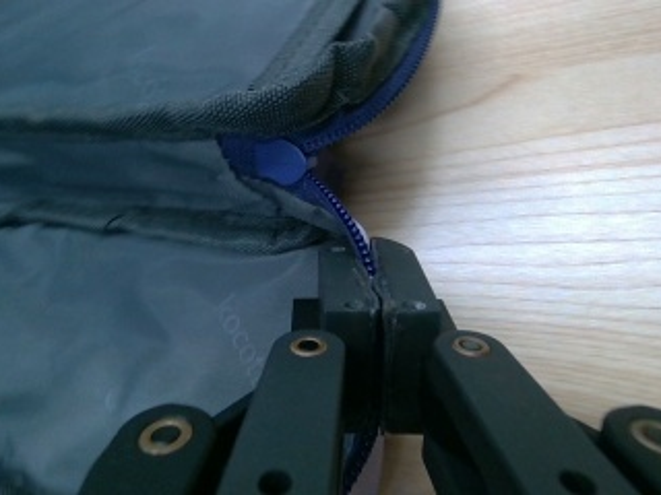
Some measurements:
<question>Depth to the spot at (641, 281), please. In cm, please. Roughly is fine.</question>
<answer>I'd estimate 11 cm.</answer>
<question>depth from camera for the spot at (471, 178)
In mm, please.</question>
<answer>131 mm from the camera.</answer>
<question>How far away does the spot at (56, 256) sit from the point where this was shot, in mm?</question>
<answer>I'd say 178 mm.</answer>
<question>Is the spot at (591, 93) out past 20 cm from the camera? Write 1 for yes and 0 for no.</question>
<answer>0</answer>
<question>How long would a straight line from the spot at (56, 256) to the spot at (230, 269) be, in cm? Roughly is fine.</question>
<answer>approx 8 cm</answer>
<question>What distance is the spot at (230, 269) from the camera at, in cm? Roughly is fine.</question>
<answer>Somewhere near 15 cm.</answer>
